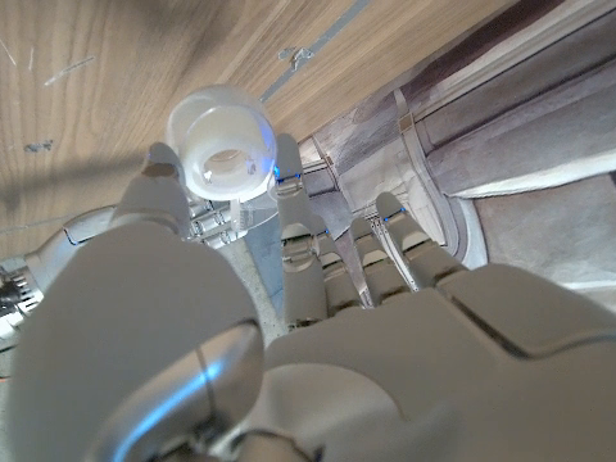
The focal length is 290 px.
### Let me know the depth of point (x=576, y=109). I need it in inches.
14.2

### Point (x=109, y=37): more than 4in from the lens or not? (yes/no)
yes

### Can you measure point (x=64, y=57) to point (x=403, y=21)? I need it in inches.
12.0

### For this image, determine the depth of point (x=576, y=42). I need it in inches.
13.9

### Which is closer to the camera if you compare point (x=60, y=179) and point (x=370, y=185)?
point (x=60, y=179)

### Out of point (x=403, y=21) and point (x=64, y=57), which is closer in?
point (x=64, y=57)

